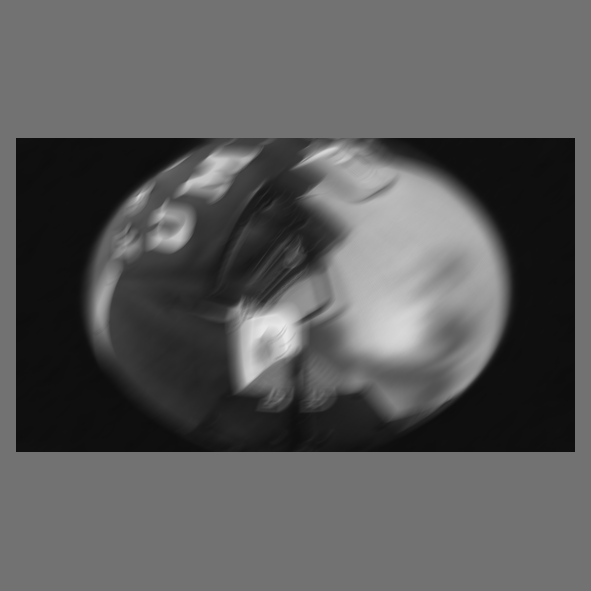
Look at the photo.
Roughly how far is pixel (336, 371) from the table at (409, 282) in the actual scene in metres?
0.183 m
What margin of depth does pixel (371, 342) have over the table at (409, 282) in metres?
0.026 m
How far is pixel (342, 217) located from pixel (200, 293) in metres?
1.022 m
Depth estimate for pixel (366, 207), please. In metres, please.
0.194 m
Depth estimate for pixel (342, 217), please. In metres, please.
0.240 m
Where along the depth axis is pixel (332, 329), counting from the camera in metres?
0.215 m
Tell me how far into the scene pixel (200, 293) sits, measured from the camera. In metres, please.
0.842 m
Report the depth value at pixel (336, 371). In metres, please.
0.188 m
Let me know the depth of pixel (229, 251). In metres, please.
0.211 m
